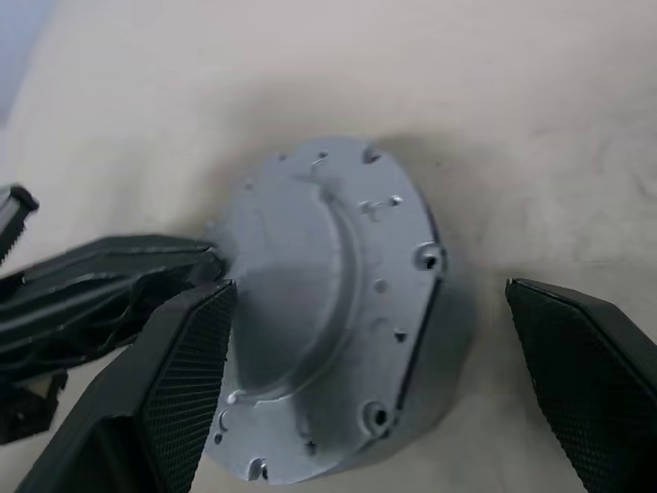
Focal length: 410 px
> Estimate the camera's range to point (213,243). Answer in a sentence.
Measured from the camera, point (213,243) is 0.125 m away.
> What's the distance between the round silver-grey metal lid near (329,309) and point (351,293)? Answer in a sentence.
Measured in 3D, the distance from the round silver-grey metal lid near (329,309) to point (351,293) is 0.006 m.
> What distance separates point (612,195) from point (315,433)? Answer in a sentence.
A straight line from point (612,195) to point (315,433) would be 0.091 m long.
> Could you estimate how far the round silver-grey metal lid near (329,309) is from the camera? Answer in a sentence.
The round silver-grey metal lid near (329,309) has a depth from the camera of 0.091 m.
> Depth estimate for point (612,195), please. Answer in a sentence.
The camera sees point (612,195) at a depth of 0.101 m.
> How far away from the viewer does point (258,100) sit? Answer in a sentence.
Looking through the camera, point (258,100) is about 0.203 m away.
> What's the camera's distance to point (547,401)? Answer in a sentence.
The camera sees point (547,401) at a depth of 0.081 m.
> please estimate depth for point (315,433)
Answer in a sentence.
Measured from the camera, point (315,433) is 0.088 m away.
